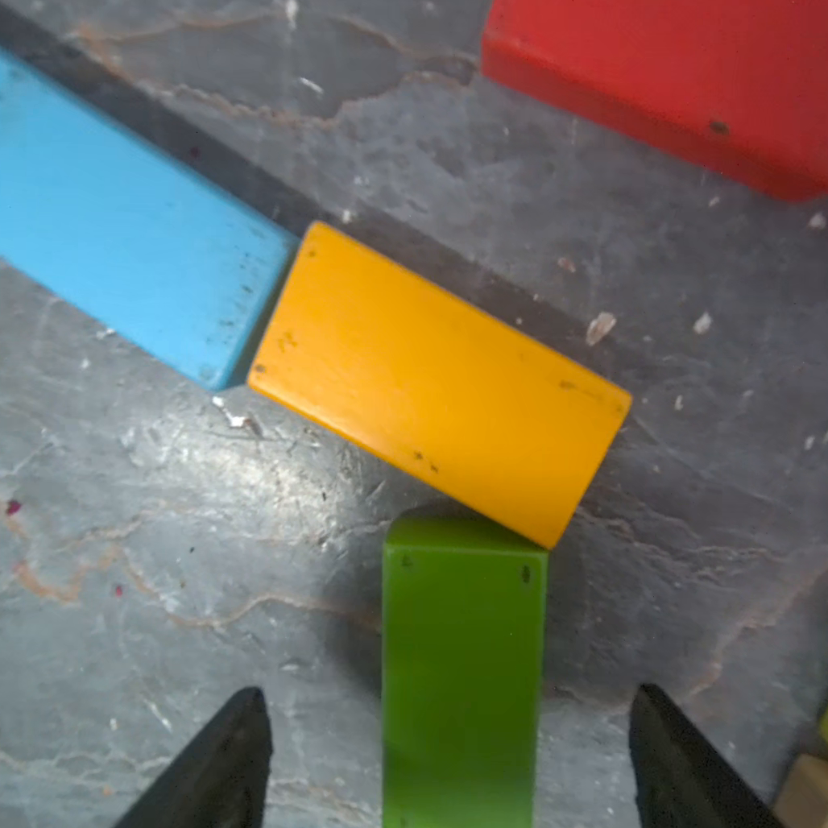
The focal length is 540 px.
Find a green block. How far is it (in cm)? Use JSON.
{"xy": [461, 569], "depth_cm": 9.4}
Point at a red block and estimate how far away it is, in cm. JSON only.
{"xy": [735, 60], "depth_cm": 8.2}
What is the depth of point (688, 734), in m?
0.080
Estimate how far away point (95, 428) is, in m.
0.113
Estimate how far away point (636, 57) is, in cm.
8.3
